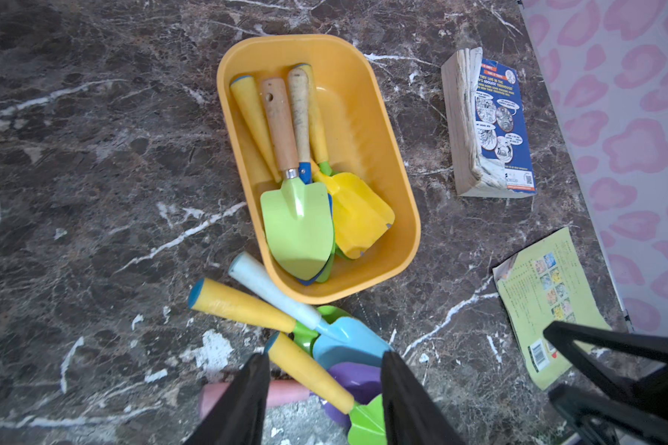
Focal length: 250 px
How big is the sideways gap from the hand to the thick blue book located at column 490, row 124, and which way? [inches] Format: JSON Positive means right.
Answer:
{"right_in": 9.6}
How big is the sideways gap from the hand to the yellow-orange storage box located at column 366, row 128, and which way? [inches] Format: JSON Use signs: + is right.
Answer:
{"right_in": 2.0}
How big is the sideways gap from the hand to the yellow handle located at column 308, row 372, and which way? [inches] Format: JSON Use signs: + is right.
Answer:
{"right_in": -0.6}
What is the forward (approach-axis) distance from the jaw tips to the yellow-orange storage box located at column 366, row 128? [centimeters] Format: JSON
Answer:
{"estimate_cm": 25.6}
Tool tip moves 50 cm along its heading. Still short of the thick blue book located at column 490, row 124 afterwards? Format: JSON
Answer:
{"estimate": false}
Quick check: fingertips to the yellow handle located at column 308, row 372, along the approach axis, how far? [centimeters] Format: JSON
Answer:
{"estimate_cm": 9.4}
